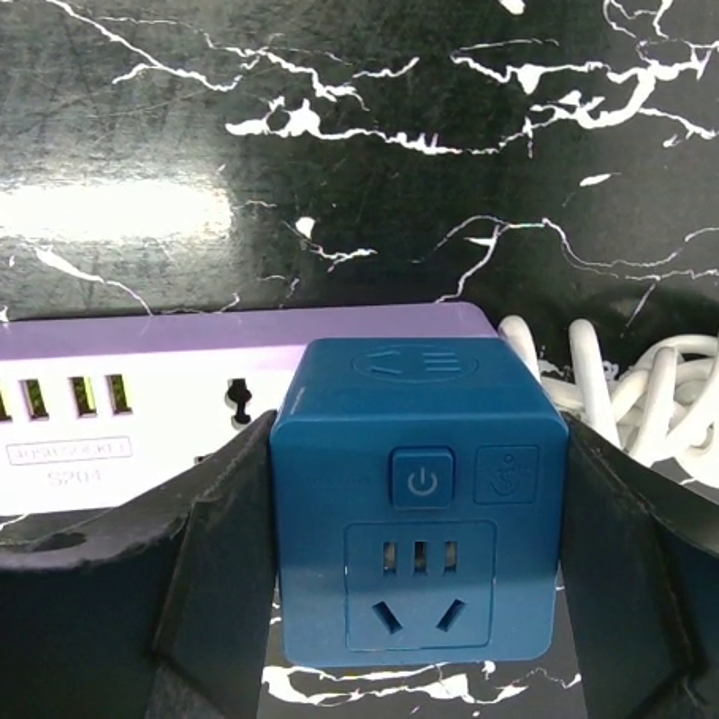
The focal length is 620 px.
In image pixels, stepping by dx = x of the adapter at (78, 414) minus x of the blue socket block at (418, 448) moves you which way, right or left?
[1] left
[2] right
1
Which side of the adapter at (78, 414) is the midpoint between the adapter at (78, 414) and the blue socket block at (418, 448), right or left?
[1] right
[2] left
1
